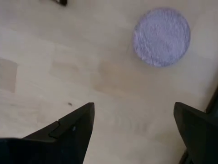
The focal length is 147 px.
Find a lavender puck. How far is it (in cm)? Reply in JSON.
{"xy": [162, 30], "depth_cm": 15.9}
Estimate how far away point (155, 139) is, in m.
0.23
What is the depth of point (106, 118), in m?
0.23
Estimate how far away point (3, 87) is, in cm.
23.3
